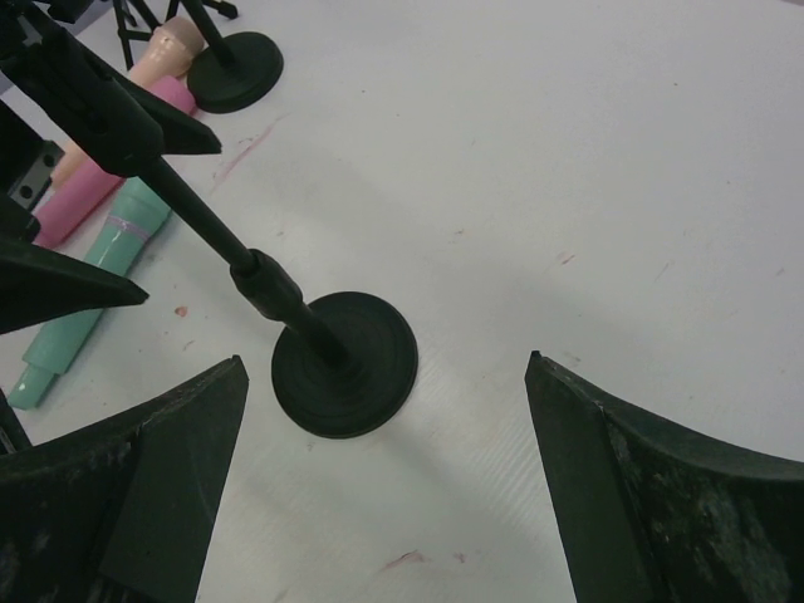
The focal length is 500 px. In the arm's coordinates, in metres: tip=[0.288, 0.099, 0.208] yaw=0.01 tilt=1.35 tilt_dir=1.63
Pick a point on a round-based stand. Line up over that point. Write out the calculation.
Round-based stand: pixel (344, 402)
Spot straight below the gripper: (457, 467)
Error right in the image ~ -0.075 m
Error up in the image ~ 0.044 m
Image right, in the arm's axes = (cos(yaw), sin(yaw)) = (cos(0.01), sin(0.01)) = (1.000, 0.010)
Image up, in the arm's axes = (-sin(yaw), cos(yaw)) = (-0.010, 1.000)
Move = error right * image right + error up * image up = -0.075 * (1.000, 0.010) + 0.044 * (-0.010, 1.000) = (-0.075, 0.043) m
Goal = tip + move = (0.288, 0.099) + (-0.075, 0.043) = (0.213, 0.142) m
Distance to move = sqrt((-0.075)**2 + 0.043**2) = 0.086 m
Lined up before the move (within 0.02 m)? 0.086 >= 0.02, so no
